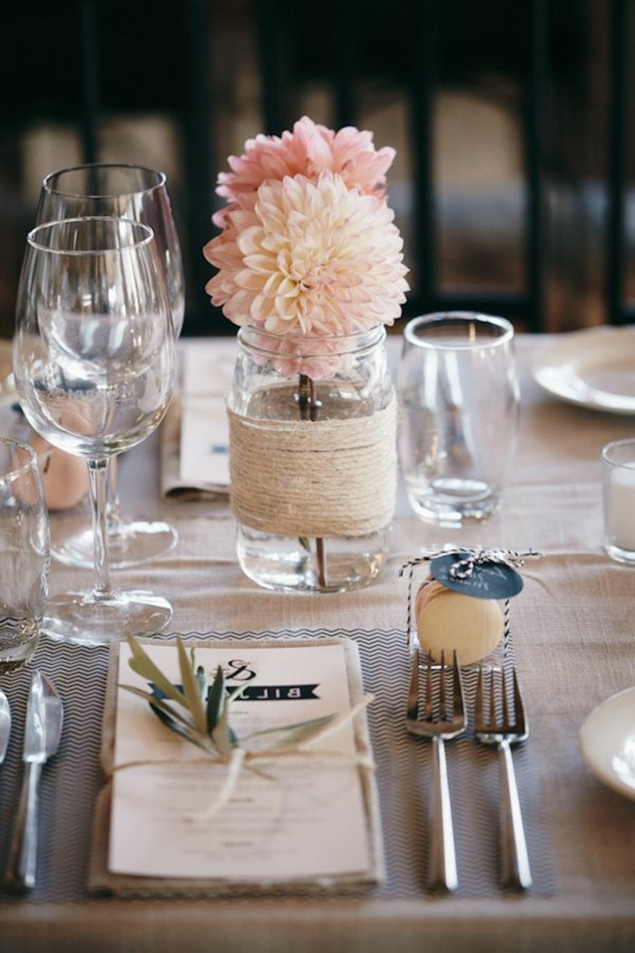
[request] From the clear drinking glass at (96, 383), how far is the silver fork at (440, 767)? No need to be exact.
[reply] The 3D distance between the clear drinking glass at (96, 383) and the silver fork at (440, 767) comes to 0.27 meters.
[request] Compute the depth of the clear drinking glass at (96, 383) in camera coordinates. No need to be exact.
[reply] From where the picture was taken, the clear drinking glass at (96, 383) is about 1.02 meters away.
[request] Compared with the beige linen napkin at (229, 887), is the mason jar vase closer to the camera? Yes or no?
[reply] no
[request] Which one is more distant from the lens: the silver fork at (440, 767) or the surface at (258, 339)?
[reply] Out of the silver fork at (440, 767) and the surface at (258, 339), the one further from the camera is the surface at (258, 339).
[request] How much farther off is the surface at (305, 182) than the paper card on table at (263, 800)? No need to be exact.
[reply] Seen from the camera, the surface at (305, 182) lies further off than the paper card on table at (263, 800) by about 0.14 meters.
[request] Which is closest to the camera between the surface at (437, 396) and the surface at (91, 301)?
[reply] Depth-wise, of the surface at (437, 396) and the surface at (91, 301), the nearer is the surface at (91, 301).
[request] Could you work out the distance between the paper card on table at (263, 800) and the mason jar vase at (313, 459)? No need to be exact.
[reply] The vector from the paper card on table at (263, 800) to the mason jar vase at (313, 459) has a length of 0.25 meters.
